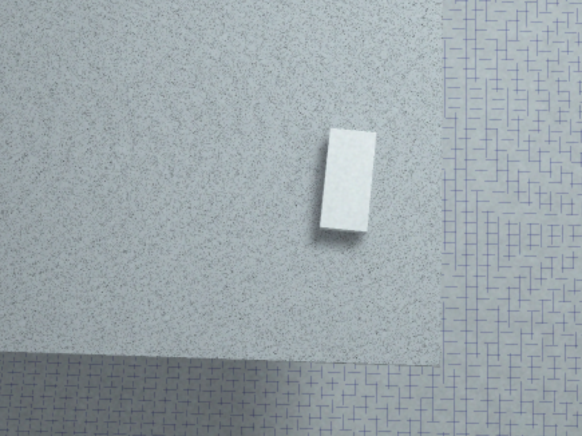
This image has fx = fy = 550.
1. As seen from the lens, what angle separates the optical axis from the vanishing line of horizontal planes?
83 deg
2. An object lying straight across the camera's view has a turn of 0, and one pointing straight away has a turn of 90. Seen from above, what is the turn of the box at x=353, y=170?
84 deg
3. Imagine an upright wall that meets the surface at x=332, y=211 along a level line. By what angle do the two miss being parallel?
90 deg
